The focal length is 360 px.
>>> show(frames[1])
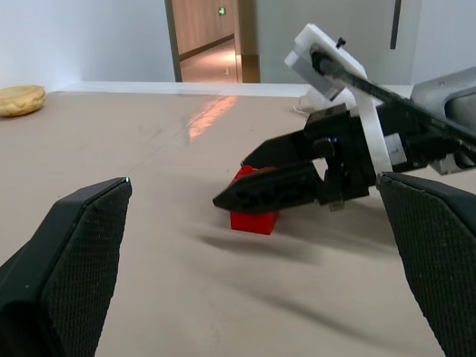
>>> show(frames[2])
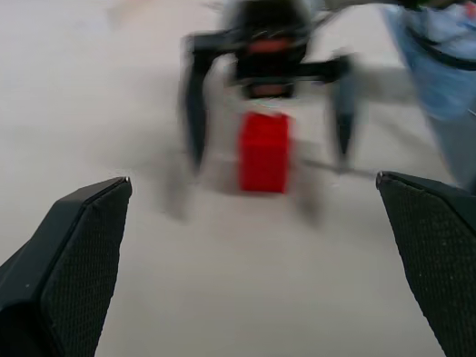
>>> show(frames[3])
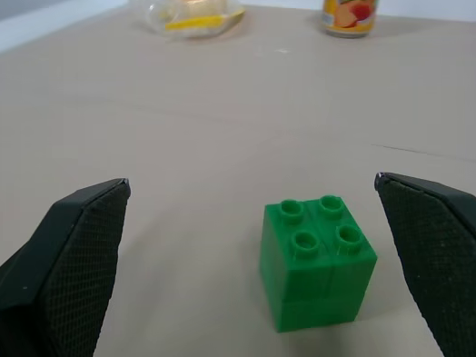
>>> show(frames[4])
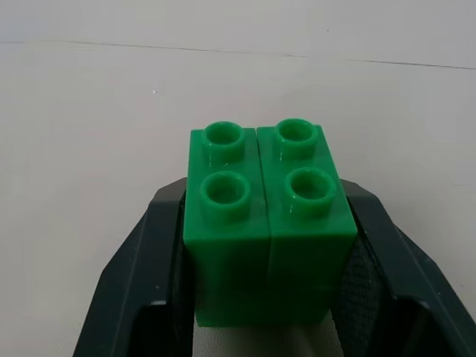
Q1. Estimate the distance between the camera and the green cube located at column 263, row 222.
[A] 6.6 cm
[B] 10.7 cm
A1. [A] 6.6 cm

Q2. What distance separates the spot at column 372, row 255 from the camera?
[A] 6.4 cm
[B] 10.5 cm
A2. [A] 6.4 cm

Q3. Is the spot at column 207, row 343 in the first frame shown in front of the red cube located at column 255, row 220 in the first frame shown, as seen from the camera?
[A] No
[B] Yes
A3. [B] Yes

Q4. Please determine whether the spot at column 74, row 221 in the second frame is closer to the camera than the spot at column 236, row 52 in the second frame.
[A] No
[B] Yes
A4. [B] Yes

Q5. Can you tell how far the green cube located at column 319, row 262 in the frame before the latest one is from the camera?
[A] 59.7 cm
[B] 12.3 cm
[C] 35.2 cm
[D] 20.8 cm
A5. [B] 12.3 cm

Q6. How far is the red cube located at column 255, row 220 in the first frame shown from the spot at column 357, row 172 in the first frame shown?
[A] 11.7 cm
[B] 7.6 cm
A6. [B] 7.6 cm

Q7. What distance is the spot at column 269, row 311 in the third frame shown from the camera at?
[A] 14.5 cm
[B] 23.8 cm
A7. [A] 14.5 cm

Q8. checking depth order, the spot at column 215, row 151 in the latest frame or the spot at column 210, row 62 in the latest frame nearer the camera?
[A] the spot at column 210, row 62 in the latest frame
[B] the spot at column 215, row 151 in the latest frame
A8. [B] the spot at column 215, row 151 in the latest frame

